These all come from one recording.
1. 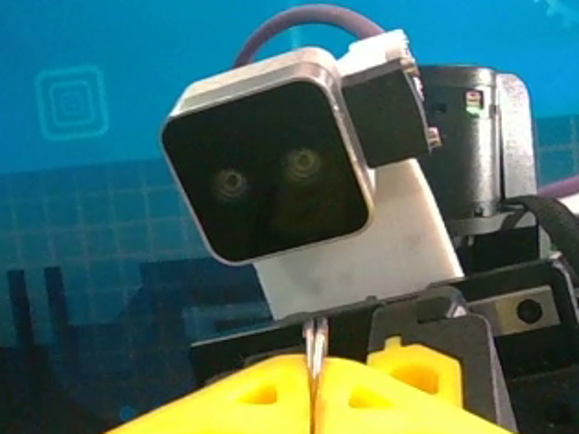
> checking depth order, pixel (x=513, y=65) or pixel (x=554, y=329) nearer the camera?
Pixel (x=554, y=329).
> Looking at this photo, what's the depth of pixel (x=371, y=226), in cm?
17.6 centimetres.
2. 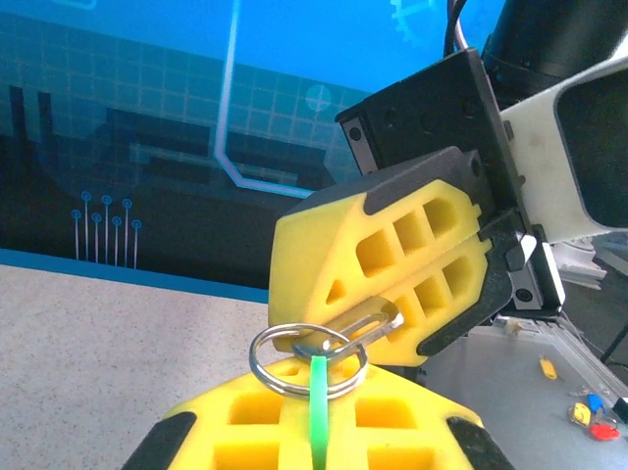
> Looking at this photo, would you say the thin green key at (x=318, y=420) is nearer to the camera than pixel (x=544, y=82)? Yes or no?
Yes.
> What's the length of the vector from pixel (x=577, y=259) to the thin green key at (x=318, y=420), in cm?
138.5 centimetres.
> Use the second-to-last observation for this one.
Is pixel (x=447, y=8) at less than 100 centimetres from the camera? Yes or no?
Yes.
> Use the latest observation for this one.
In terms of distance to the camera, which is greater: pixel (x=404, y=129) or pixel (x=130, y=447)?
Pixel (x=130, y=447).
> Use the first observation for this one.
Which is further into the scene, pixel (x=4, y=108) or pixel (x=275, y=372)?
Pixel (x=4, y=108).
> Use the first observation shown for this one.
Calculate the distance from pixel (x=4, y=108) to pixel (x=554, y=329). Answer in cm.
71.1 centimetres.
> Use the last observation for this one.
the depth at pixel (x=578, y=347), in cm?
81.0 centimetres.
